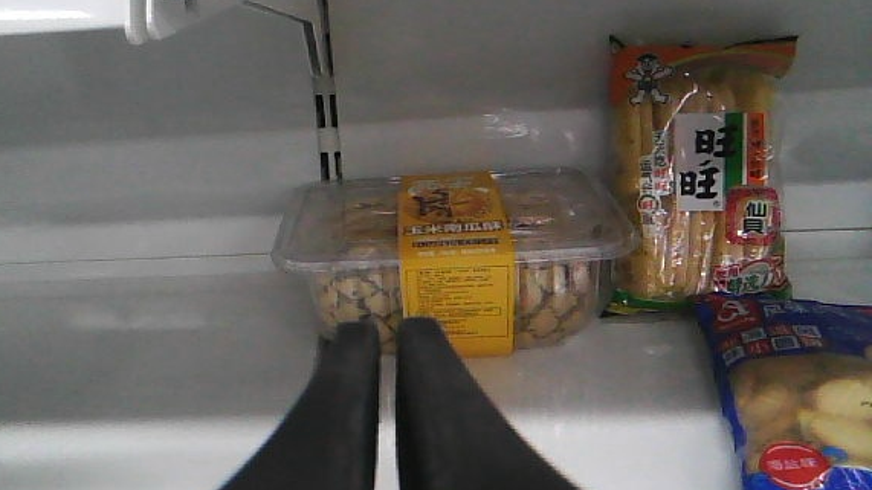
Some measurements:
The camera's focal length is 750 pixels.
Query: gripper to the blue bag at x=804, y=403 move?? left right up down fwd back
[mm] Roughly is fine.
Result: Right: 223 mm, then down: 179 mm, then forward: 231 mm
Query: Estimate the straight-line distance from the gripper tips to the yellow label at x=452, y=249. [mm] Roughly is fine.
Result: 361 mm
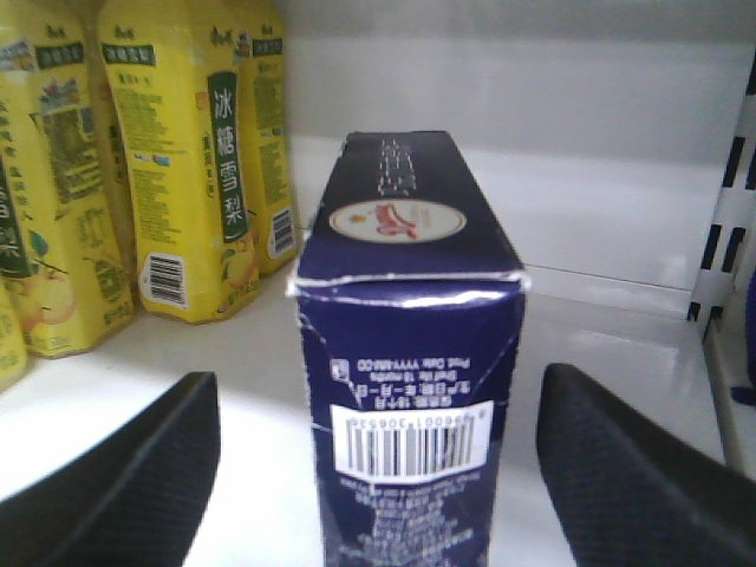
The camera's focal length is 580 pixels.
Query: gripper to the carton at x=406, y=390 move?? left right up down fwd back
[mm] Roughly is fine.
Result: Right: 5 mm, then up: 12 mm, then back: 10 mm
